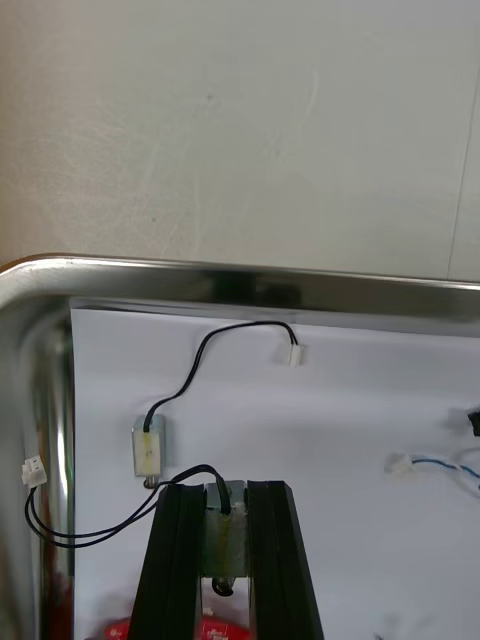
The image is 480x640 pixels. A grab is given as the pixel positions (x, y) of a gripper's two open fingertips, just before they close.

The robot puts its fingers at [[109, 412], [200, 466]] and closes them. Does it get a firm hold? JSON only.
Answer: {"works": true}

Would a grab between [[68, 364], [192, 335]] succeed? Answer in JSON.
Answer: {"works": false, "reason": "misses"}

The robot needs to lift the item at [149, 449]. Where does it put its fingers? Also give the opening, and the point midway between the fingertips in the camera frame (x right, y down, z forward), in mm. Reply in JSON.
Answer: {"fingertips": [[109, 449], [193, 444]], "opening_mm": 33, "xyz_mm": [-31, 54, 153]}

